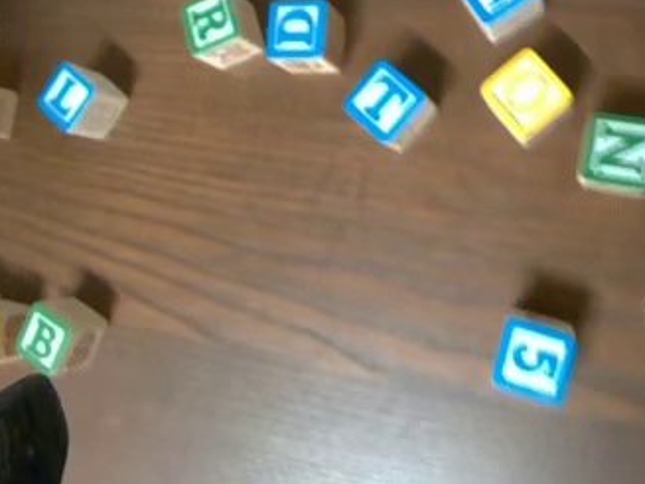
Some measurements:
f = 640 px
In normalised coordinates running from -1 at the left edge to +1 at the right edge, is the green-lettered cube at x=624, y=139's horizontal coordinate negative or positive? Answer in JSON.
Answer: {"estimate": "positive"}
If a detector's box for the yellow-topped cube at x=527, y=97 landed squarely on the green-lettered cube at x=624, y=139, is the box displaced to the right or left of where it belongs? Answer in JSON.
Answer: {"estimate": "right"}
